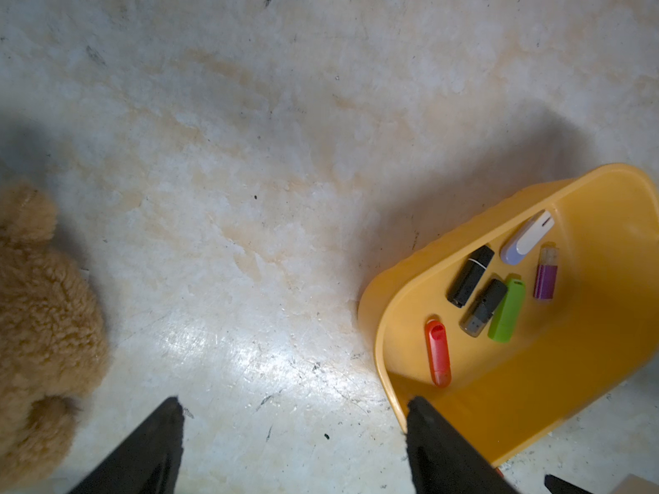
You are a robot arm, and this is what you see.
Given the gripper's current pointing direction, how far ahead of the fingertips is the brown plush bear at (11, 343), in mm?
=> Roughly 48 millimetres.
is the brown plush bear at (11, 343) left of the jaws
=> yes
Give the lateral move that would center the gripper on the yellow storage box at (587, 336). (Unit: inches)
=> 10.0 inches to the right, roughly.
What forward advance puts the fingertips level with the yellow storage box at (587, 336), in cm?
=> Estimated 12.8 centimetres.
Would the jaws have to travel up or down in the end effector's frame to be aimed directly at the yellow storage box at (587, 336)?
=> It's down.
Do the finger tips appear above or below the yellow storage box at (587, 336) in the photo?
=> In the photo, the finger tips are below the yellow storage box at (587, 336).
